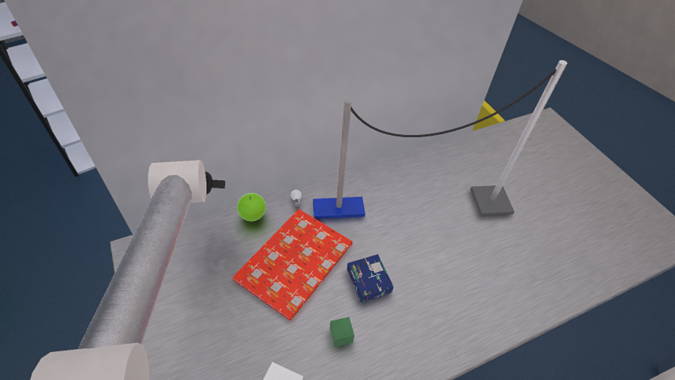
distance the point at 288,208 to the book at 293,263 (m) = 0.16
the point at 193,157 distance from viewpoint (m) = 1.28
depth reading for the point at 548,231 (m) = 1.07
